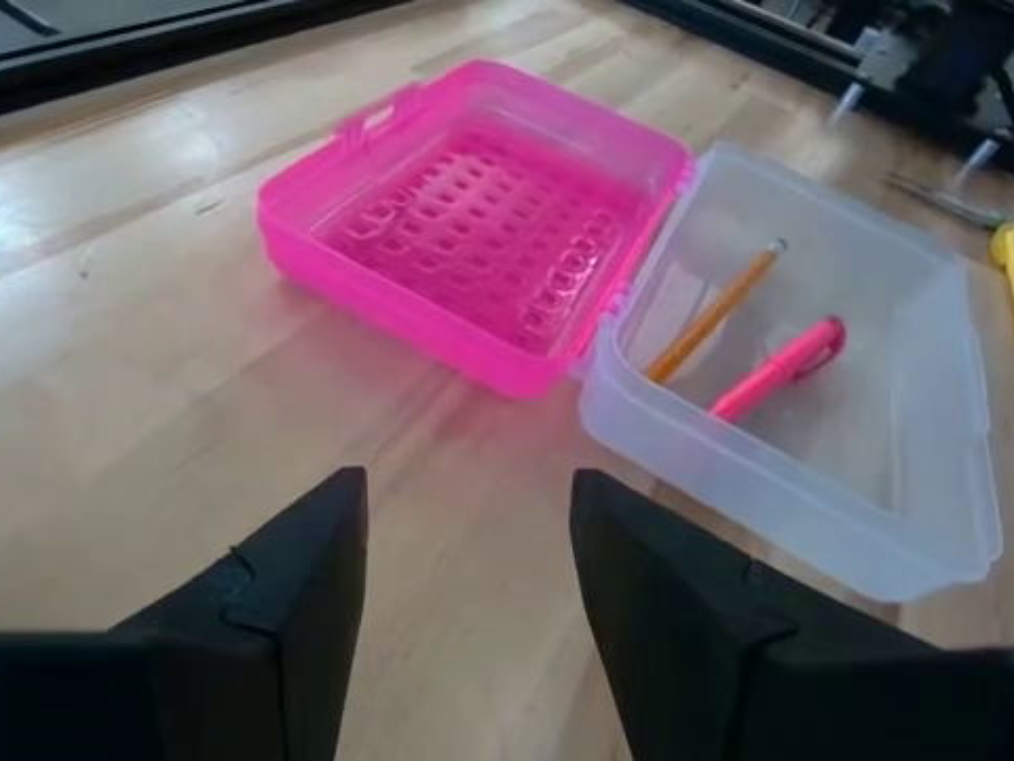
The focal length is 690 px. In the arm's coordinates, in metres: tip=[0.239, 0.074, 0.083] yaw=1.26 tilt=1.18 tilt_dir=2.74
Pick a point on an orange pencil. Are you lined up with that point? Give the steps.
Orange pencil: at (719, 309)
Where the gripper would land if lowered straight down: (381, 717)
Error right in the image ≈ 0.136 m
Error up in the image ≈ 0.170 m
Image right, in the arm's axes = (cos(yaw), sin(yaw)) = (cos(1.26), sin(1.26)) = (0.306, 0.952)
Image up, in the arm's axes = (-sin(yaw), cos(yaw)) = (-0.952, 0.306)
Move = error right · image right + error up · image up = 0.136 · (0.306, 0.952) + 0.170 · (-0.952, 0.306) = (-0.120, 0.181) m
New position = tip + move = (0.239, 0.074) + (-0.120, 0.181) = (0.119, 0.255) m
Distance to move = √((-0.120)² + 0.181²) = 0.217 m
Lined up (within 0.02 m)? 0.217 ≥ 0.02, so no
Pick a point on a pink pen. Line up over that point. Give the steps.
Pink pen: at (776, 368)
Where the gripper would land if lowered straight down: (381, 717)
Error right in the image ≈ 0.148 m
Error up in the image ≈ 0.134 m
Image right, in the arm's axes = (cos(yaw), sin(yaw)) = (cos(1.26), sin(1.26)) = (0.306, 0.952)
Image up, in the arm's axes = (-sin(yaw), cos(yaw)) = (-0.952, 0.306)
Move = error right · image right + error up · image up = 0.148 · (0.306, 0.952) + 0.134 · (-0.952, 0.306) = (-0.082, 0.182) m
New position = tip + move = (0.239, 0.074) + (-0.082, 0.182) = (0.157, 0.256) m
Distance to move = √((-0.082)² + 0.182²) = 0.200 m
Lined up before the move (within 0.02 m)? 0.200 ≥ 0.02, so no
